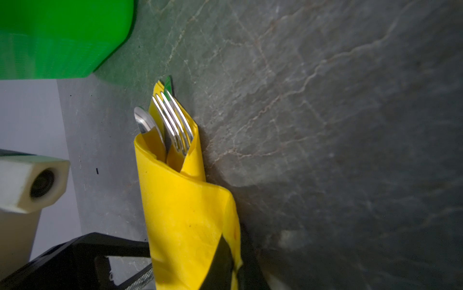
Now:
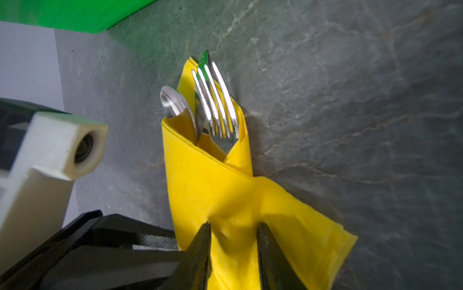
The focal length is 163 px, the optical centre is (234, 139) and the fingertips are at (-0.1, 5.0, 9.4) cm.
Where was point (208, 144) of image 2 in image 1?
[173, 158]
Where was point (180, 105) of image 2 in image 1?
[150, 123]
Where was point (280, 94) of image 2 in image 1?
[207, 99]
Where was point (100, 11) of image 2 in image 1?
[81, 60]
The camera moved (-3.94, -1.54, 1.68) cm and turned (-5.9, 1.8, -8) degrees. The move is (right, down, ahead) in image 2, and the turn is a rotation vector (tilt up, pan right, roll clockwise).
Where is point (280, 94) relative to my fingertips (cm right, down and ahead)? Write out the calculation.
In image 1: (207, 99)
Lens distortion: small
Corrected for the turn = (207, 99) rotated by (5.9, -1.8, 8) degrees = (208, 77)
Shift in x = 208 − 280 = -72 px
Pixels from centre = 208 − 234 = -26 px
Depth = (focal length × move right − pixels from centre × move ahead) / shift = (163 × (-3.94) − (-26) × 1.68) / (-72) = (-642.22 − (-43.68)) / (-72) = -598.54 / (-72) = 8.3 cm
Right of the camera ≈ 2.4 cm
Down from the camera ≈ -2.1 cm
Offset = (right, down, depth) − fingertips = (2.4, -2.1, 8.3) − (-0.1, 5.0, 9.4) = (2.5, -7.1, -1.1) cm
Would the fingertips close on that exact spot? no
